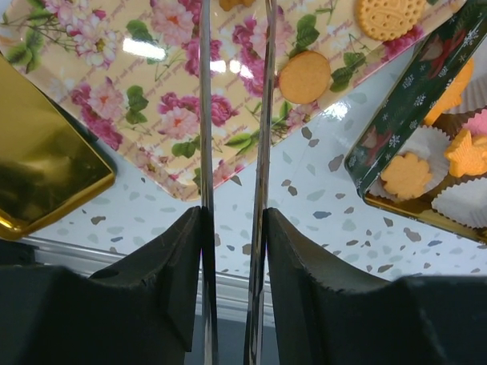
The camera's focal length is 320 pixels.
[request] If a robot told to pick up whichever of the pink cookie at 473,128 or the orange cookie at 389,6 is on the left grabbed the wrong one, which did it grab?
a) the pink cookie
b) the orange cookie
[reply] a
[request] In a coordinate system for this image where y increases upward, would the pink cookie at 473,128 get a higher y value than the orange cookie at 389,6?
a) yes
b) no
[reply] b
[request] Measured horizontally, which side edge of the photo is a shorter distance from the orange cookie at 389,6: right or left?
a) left
b) right
[reply] b
[request] Splitting the photo down the middle, which half would be wrong to throw away if the part of the floral tray at 108,48 is needed, left or right?
a) left
b) right
[reply] a
[request] If the robot turned its wrist camera as little as possible so that the floral tray at 108,48 ended up dead centre, would it turn right or left?
a) left
b) right
[reply] a
